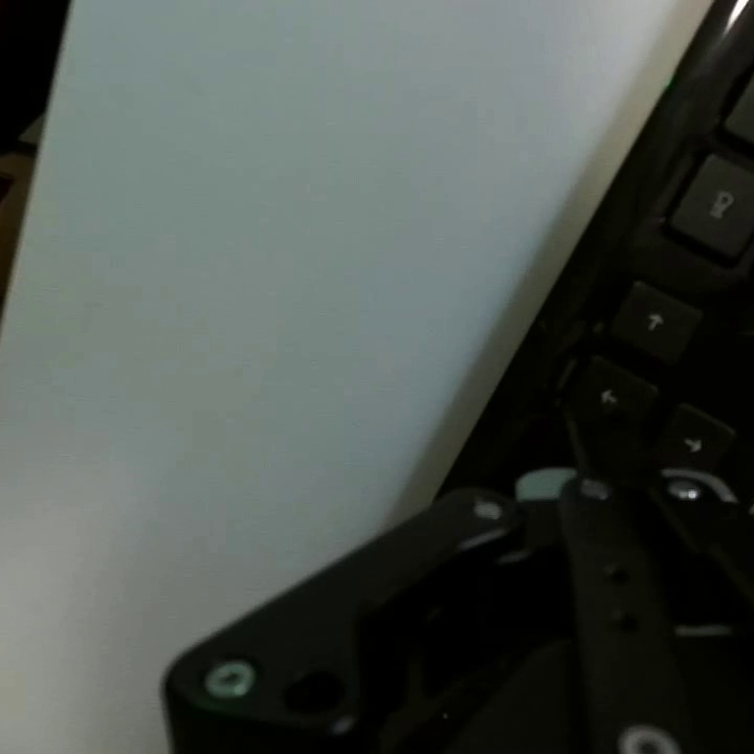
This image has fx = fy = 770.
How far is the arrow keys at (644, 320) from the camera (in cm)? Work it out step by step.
Real size ≈ 1.7 cm
Opposite edges: (620, 308), (688, 342)
Apparent size = √((688 − 620)² + (342 − 308)²) = 76 px
Distance from the camera = focal length × real size / apparent size = 770 × 1.7 / 76 = 17.2 cm
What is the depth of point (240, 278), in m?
0.199
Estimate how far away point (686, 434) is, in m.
0.169
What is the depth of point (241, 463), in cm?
20.1
